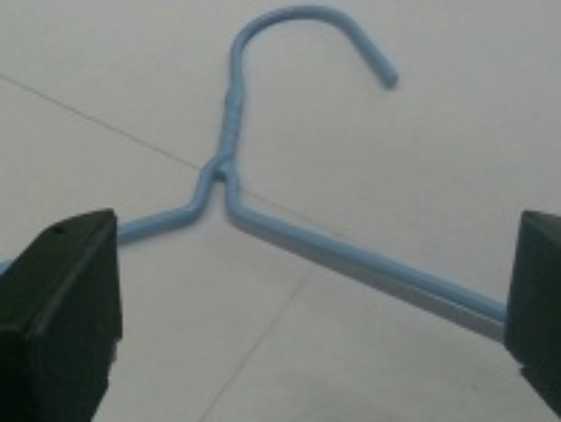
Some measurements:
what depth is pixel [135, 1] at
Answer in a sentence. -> The depth of pixel [135, 1] is 26.2 centimeters.
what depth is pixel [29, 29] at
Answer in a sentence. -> The depth of pixel [29, 29] is 25.9 centimeters.
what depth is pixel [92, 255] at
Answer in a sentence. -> The depth of pixel [92, 255] is 8.5 centimeters.
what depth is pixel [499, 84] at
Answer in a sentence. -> The depth of pixel [499, 84] is 20.9 centimeters.
